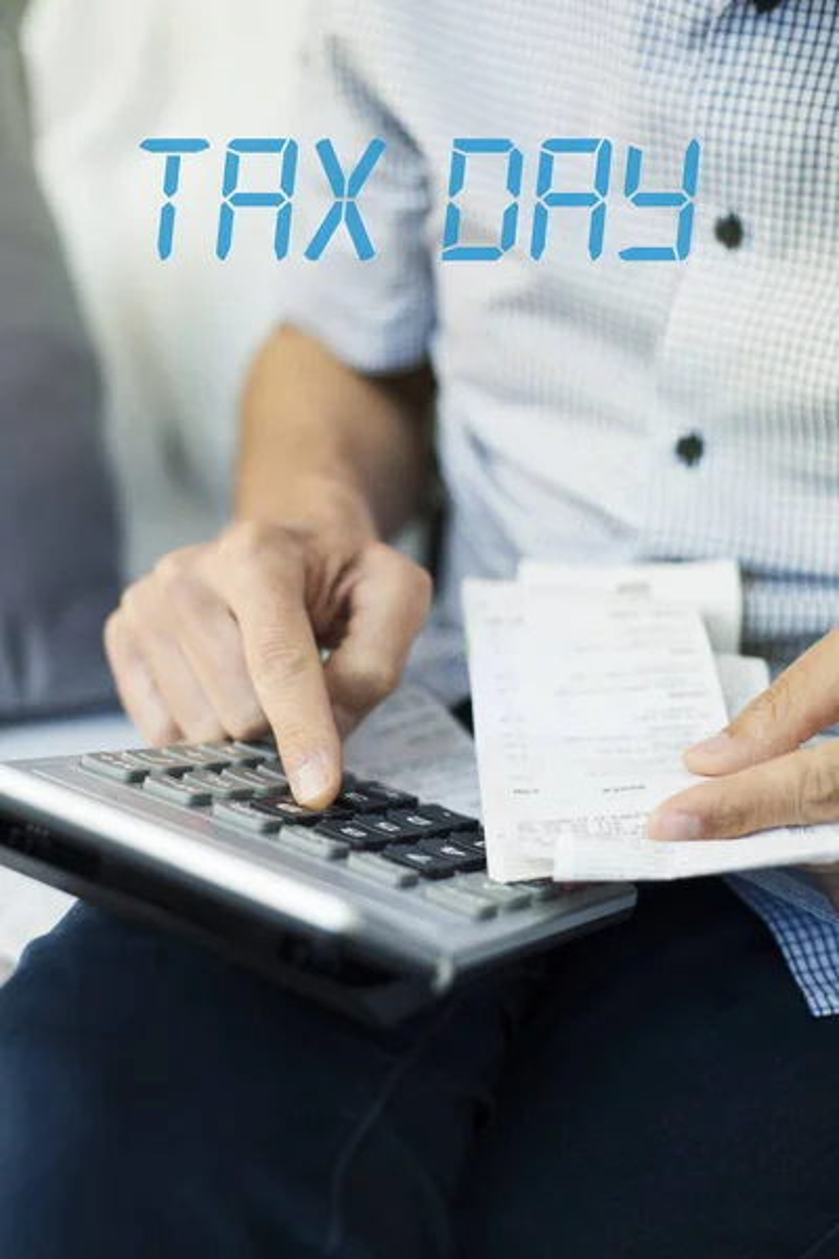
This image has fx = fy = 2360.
the receipt near 579,712 z distance from camera ... 78.4 cm
depth of point 741,899 ... 81.3 cm
distance from camera to point 563,771 ... 75.4 cm
point-to-point distance the receipt near 579,712–point 676,517 ... 12.5 cm
distance between point 756,578 and point 741,899 ... 13.1 cm
point 756,578 distance from viewpoint ... 88.0 cm
point 676,517 depth from viewpoint ... 87.9 cm
